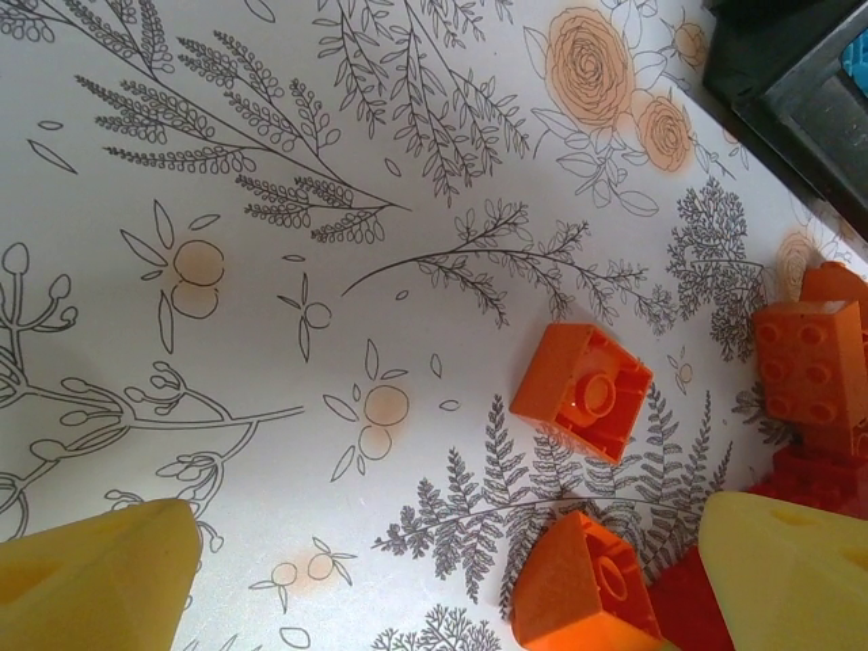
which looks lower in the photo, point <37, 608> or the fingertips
Point <37, 608>
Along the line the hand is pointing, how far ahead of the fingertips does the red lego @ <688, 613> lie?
4.4cm
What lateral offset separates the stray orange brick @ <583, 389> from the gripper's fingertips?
Right 4.0cm
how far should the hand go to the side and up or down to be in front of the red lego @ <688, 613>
Right 8.0cm, down 8.8cm
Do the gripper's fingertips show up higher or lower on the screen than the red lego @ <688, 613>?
Higher
